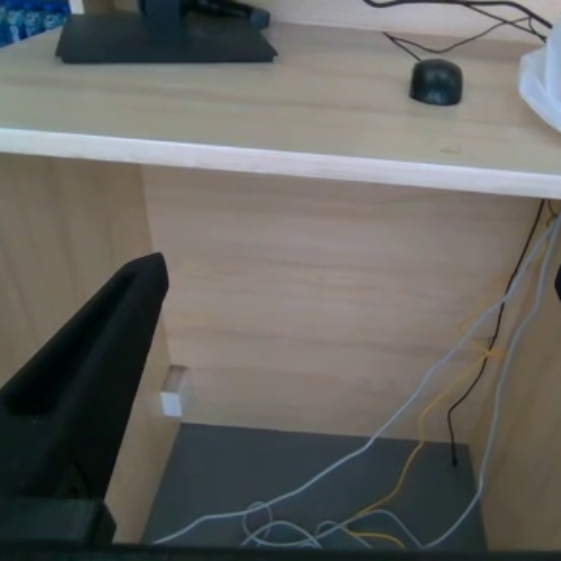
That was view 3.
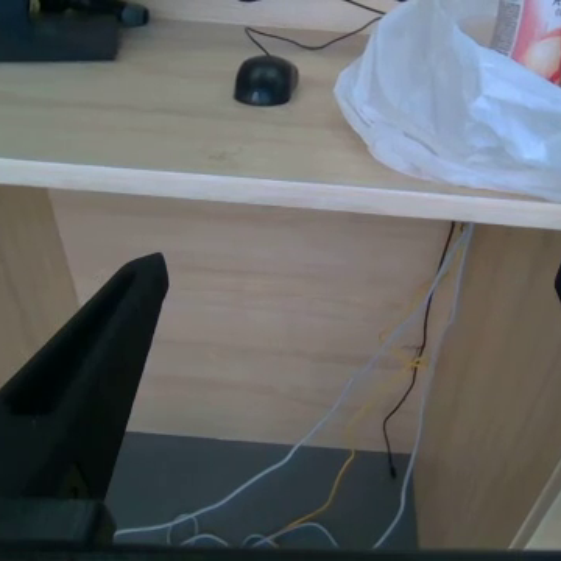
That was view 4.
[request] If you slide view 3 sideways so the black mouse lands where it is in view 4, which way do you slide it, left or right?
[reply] Left.
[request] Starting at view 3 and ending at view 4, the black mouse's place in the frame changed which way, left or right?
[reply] Left.
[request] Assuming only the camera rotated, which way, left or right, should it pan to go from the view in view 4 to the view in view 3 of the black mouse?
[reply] Left.
